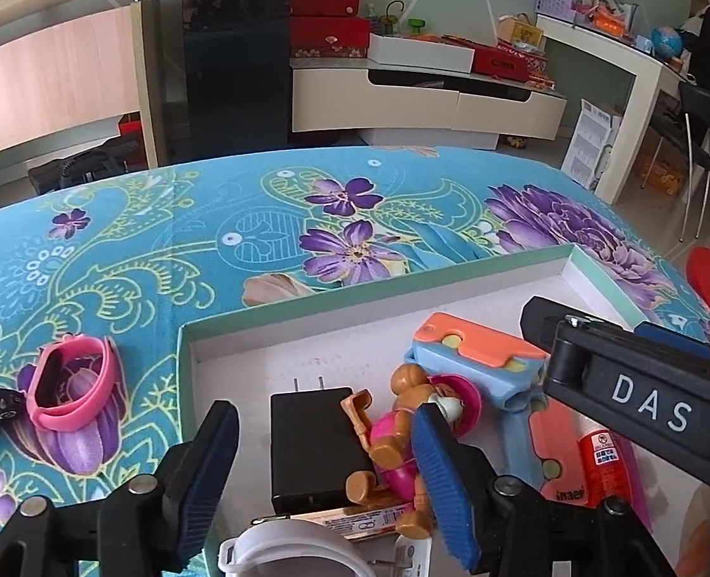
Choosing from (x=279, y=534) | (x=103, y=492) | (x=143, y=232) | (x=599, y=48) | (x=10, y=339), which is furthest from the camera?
(x=599, y=48)

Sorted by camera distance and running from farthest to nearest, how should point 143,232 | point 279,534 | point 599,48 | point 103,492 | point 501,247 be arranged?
1. point 599,48
2. point 501,247
3. point 143,232
4. point 103,492
5. point 279,534

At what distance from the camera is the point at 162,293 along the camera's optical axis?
235 mm

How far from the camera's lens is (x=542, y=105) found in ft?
4.936

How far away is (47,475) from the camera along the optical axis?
13.5cm

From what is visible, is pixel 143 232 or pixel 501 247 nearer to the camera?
pixel 143 232

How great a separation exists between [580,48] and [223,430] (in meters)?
2.045

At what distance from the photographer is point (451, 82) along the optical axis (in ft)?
4.345

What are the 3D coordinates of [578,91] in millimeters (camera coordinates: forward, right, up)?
(1754, 1295, 1125)

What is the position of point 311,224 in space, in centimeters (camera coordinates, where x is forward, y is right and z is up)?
(30.1, -3.4, 5.0)

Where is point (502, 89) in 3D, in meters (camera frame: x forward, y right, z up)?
(1.414, 0.633, 0.838)

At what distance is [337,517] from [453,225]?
25.5cm

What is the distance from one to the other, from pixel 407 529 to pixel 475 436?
0.083 meters

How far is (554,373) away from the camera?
8.9cm

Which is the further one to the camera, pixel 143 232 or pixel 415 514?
pixel 143 232

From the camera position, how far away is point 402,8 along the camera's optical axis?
1.341m

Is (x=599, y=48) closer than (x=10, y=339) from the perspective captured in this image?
No

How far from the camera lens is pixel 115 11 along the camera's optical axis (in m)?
0.825

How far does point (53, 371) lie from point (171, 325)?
0.267 feet

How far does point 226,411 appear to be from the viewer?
0.093 m

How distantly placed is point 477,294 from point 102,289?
260mm

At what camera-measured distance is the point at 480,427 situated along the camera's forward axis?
187 mm

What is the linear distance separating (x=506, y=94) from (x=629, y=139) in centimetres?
58.8
